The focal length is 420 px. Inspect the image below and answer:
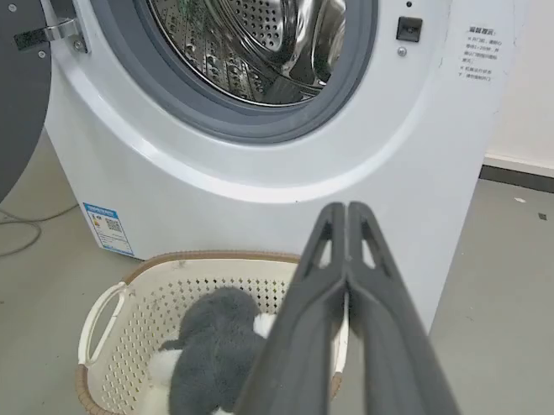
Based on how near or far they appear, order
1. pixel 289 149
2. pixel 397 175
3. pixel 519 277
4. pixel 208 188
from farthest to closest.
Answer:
pixel 519 277 → pixel 208 188 → pixel 289 149 → pixel 397 175

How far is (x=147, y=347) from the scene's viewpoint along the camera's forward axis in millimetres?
629

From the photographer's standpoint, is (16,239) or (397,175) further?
(16,239)

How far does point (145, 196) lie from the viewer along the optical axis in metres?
0.67

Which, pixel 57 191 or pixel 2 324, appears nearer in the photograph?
pixel 2 324

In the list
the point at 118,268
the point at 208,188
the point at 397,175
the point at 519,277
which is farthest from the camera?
the point at 118,268

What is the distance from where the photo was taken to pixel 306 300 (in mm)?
81

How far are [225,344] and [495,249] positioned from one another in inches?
22.77

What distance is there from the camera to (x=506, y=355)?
622 mm

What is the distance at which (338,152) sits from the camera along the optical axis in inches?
19.46

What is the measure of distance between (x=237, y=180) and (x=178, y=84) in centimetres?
15.0

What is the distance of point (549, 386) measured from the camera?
22.75 inches

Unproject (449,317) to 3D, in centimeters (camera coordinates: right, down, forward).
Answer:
(29.6, 19.1, 68.4)

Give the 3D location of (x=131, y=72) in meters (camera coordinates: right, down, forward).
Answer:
(-0.186, -0.174, 0.553)

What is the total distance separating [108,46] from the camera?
0.54 m

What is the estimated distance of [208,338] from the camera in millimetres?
558

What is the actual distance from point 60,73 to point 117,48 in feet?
0.33

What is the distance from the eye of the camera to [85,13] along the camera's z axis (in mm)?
523

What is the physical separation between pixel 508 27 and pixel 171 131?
0.44 meters

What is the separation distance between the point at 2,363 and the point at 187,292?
30.9cm

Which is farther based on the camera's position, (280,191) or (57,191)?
(57,191)

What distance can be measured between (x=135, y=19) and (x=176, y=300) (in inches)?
15.65

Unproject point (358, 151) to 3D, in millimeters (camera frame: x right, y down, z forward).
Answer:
(96, -66, 480)
